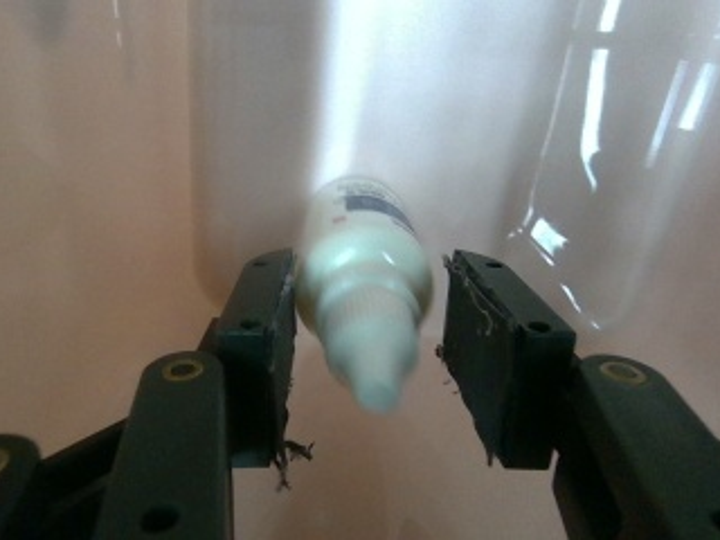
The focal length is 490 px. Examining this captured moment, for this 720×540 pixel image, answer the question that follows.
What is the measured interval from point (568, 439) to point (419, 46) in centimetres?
10.3

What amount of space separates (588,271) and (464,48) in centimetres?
7.7

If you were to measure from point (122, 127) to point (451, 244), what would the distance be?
10.3 centimetres

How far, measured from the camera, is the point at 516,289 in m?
0.088

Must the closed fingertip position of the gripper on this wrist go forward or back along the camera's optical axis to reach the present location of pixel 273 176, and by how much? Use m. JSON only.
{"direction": "forward", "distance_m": 0.032}

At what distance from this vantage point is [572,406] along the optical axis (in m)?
0.071

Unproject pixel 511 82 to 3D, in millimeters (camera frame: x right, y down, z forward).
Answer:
(41, -51, 135)

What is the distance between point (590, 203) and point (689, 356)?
0.201 feet

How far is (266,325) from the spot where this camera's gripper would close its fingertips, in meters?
0.039

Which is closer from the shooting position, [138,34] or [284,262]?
[284,262]

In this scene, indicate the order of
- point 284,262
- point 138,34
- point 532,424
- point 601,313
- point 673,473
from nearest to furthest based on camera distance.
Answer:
point 673,473, point 532,424, point 284,262, point 138,34, point 601,313

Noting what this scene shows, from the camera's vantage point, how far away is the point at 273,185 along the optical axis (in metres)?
0.145

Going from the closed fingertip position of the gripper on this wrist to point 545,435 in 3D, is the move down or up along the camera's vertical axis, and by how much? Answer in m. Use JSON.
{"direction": "down", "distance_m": 0.020}

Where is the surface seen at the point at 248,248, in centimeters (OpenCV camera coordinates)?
(-3.5, -0.7, 15.3)

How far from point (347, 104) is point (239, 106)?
3.1 cm

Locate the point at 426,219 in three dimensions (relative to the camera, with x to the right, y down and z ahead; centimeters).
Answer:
(2.0, -1.5, 15.0)

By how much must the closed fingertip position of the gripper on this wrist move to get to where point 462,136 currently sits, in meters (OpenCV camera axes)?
(0.028, -0.044, 0.028)

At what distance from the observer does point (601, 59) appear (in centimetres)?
13.3

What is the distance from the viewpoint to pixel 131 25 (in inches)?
4.96

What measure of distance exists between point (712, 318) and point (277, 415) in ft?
0.469

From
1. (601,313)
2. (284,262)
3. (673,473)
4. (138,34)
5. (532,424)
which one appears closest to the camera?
(673,473)

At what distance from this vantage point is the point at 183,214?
0.148 metres

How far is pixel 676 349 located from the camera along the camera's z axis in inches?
6.45

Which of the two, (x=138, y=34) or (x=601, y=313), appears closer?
(x=138, y=34)

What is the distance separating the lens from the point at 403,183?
0.146 metres

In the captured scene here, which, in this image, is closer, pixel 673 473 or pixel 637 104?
pixel 673 473

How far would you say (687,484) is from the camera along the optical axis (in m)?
0.054
